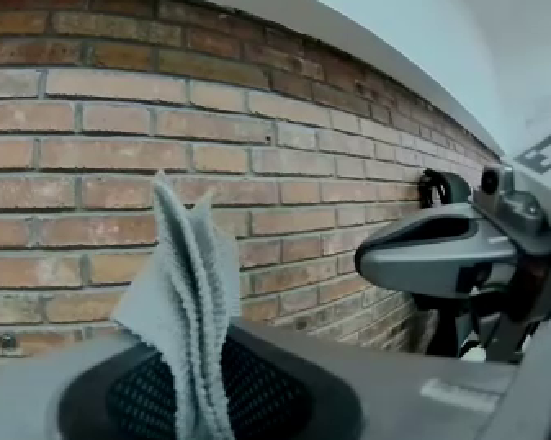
Operator: Depth check: which is nearer the camera, the cloth @ (190, 306) or the point at (198, 72)?
Robot: The cloth @ (190, 306), by the look of it.
Operator: From the camera, how far is the point at (170, 152), in cm?
Robot: That's 36.3 cm.
Operator: Quick one: how much further out is the point at (404, 223) than the point at (389, 267), in cm?
Robot: Approximately 2.9 cm.
Operator: Length of the straight line joining the cloth @ (190, 306) and the point at (216, 138), in cm?
Robot: They're about 38.5 cm apart.
